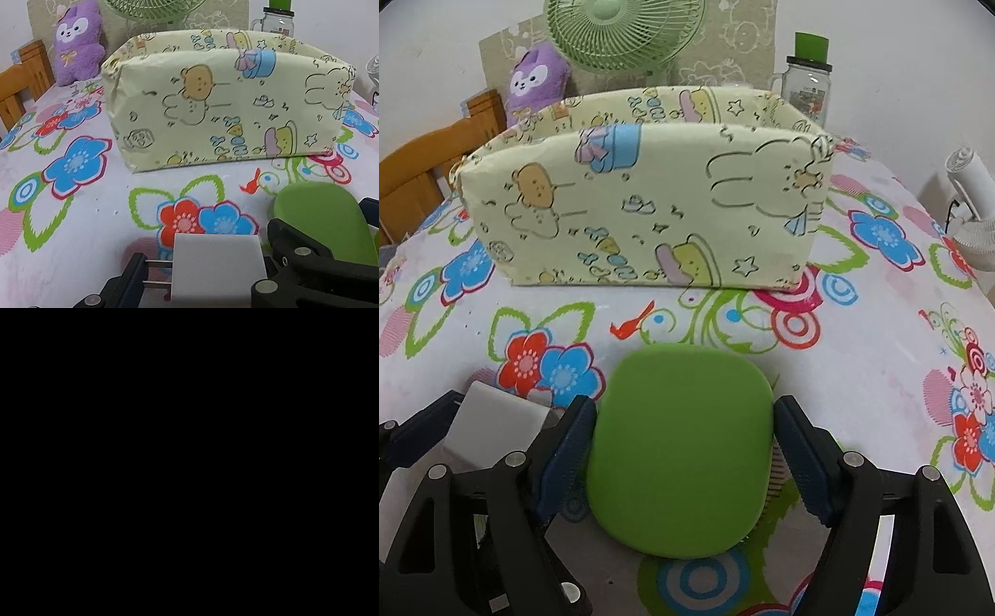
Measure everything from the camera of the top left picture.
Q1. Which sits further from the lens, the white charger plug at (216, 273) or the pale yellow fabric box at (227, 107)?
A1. pale yellow fabric box

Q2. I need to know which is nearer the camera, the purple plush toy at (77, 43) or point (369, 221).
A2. point (369, 221)

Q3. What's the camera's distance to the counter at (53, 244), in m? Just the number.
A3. 0.138

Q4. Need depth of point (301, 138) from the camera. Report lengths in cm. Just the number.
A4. 17.6

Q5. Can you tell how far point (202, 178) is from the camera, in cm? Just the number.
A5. 18.0

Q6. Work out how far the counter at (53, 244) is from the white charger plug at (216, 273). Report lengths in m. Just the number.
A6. 0.130

